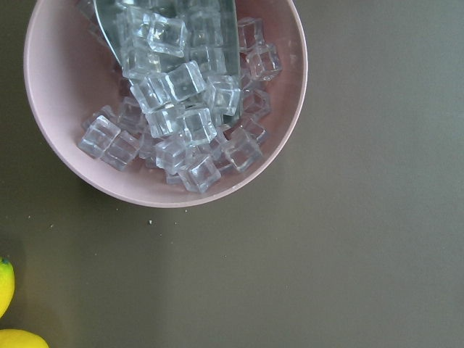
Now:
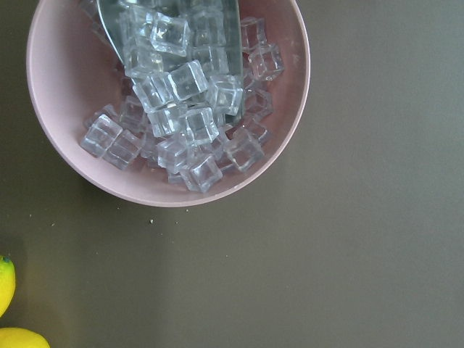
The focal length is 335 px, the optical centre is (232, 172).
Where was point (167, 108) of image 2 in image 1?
[165, 109]
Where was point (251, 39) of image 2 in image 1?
[249, 39]
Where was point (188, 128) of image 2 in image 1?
[185, 129]
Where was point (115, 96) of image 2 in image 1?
[113, 97]
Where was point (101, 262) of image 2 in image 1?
[100, 263]
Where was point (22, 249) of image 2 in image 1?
[20, 250]
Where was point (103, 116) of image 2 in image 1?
[101, 117]
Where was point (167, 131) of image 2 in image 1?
[164, 132]
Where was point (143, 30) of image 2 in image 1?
[140, 30]
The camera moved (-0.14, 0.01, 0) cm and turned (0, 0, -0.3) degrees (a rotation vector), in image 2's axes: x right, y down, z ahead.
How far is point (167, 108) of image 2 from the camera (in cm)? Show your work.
Same point in image 1: (165, 109)
Lens distortion: small
Without the rotation = (165, 109) rotated by (0, 0, 0.3) degrees = (165, 109)
Disparity in x = 165 − 167 = -2 px, too small to triangulate
Estimated depth ≈ 24.9 cm
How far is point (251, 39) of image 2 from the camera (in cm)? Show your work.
Same point in image 1: (249, 39)
Lens distortion: small
Without the rotation = (249, 39) rotated by (0, 0, 0.3) degrees = (250, 39)
Disparity in x = 250 − 251 = -1 px, too small to triangulate
Estimated depth ≈ 28.0 cm
